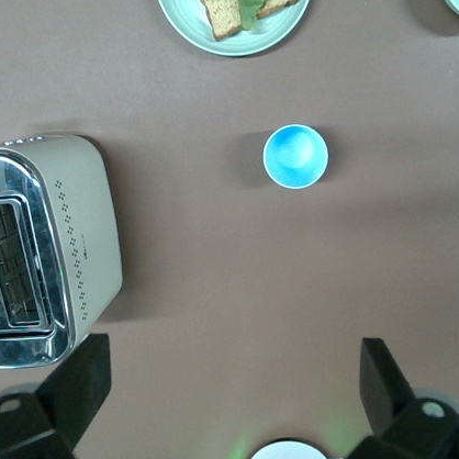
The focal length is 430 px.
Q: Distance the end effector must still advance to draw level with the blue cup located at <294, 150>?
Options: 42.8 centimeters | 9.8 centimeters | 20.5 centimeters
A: 42.8 centimeters
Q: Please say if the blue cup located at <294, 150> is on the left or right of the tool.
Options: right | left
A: right
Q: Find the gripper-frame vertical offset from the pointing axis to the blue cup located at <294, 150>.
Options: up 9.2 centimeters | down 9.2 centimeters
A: up 9.2 centimeters
